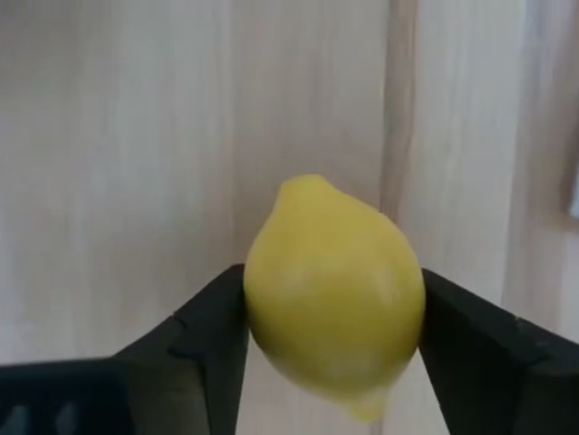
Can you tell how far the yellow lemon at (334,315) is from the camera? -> The depth of the yellow lemon at (334,315) is 3.2 inches.
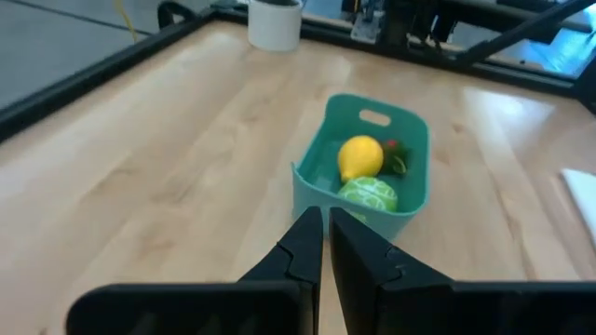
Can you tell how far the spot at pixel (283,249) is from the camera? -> The depth of the spot at pixel (283,249) is 2.8 inches.
